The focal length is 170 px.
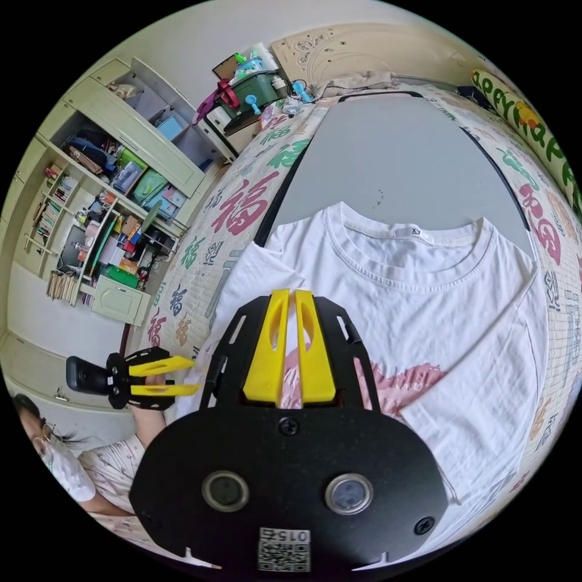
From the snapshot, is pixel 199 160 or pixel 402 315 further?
pixel 199 160

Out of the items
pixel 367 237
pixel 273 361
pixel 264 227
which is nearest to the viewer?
pixel 273 361

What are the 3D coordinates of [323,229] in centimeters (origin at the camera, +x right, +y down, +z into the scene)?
(6.7, -12.8, 30.7)

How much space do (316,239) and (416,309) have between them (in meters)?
0.202

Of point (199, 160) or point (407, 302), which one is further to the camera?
point (199, 160)

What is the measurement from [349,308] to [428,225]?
20.3 cm

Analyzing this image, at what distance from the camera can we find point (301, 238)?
311 millimetres

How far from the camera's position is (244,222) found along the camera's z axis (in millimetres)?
449

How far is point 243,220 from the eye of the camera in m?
0.455

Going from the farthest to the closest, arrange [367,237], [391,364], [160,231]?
[160,231], [367,237], [391,364]

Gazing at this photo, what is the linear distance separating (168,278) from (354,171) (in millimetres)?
738

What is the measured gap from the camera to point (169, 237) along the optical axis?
1821 millimetres

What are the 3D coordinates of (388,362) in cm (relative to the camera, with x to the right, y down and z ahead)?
(12.7, 8.4, 18.6)

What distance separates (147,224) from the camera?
1.319m

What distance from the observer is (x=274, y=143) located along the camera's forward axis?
59.2 cm

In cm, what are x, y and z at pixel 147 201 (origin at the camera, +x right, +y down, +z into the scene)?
(-177.2, -119.4, 150.0)

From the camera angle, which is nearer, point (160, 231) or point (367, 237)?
point (367, 237)

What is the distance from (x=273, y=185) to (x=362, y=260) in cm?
37.5

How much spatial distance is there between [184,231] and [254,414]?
2583 mm

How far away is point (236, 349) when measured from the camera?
0.076 metres

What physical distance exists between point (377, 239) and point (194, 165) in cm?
269.2

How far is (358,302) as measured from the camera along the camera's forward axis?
227mm

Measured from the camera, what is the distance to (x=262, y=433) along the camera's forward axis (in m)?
0.042
